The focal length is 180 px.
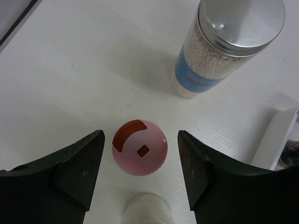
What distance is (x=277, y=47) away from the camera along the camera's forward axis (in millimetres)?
281

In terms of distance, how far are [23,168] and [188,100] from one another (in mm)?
227

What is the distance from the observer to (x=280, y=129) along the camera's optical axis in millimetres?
234

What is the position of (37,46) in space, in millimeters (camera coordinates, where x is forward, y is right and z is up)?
(274, -166, 104)

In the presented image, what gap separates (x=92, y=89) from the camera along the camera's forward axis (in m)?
0.27

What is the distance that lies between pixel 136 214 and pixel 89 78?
191 millimetres

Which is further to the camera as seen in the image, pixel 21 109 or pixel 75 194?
pixel 21 109

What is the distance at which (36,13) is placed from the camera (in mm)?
282

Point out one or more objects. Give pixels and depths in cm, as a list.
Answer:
- pink-capped bottle (139, 147): 14.9 cm

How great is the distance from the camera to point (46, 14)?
0.28 meters

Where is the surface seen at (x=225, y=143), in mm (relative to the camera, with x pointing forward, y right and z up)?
(258, 113, -42)

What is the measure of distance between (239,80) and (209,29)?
0.18 m

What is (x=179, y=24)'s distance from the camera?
11.15 inches

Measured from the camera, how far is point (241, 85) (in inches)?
10.67

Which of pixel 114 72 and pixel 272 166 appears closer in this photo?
pixel 272 166

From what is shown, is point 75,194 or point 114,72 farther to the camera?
point 114,72

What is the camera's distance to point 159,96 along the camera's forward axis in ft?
0.87

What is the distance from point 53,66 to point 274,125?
32.9 cm
